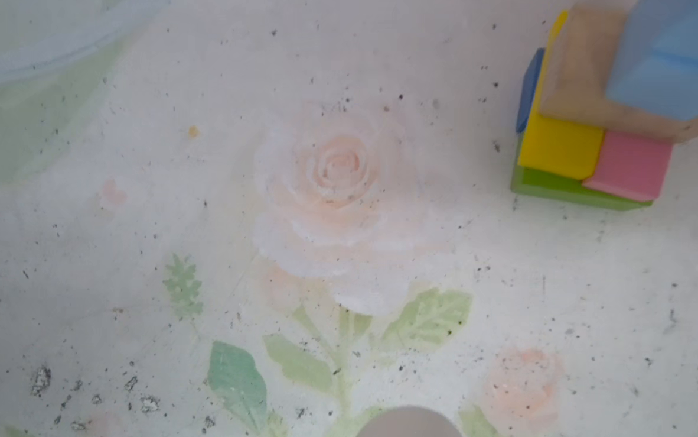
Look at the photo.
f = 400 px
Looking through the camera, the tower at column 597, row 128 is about 157 mm away.
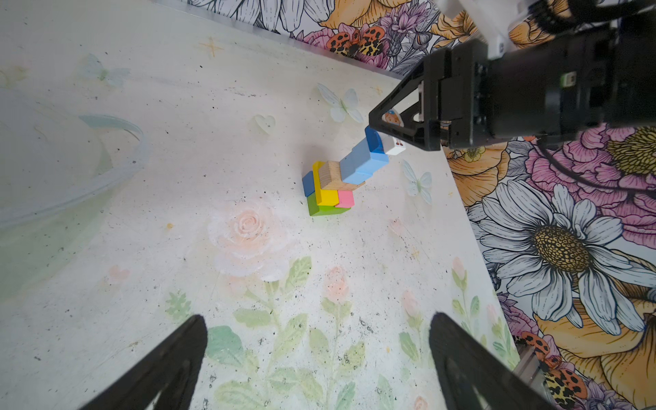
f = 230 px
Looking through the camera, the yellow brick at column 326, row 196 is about 328 mm away.
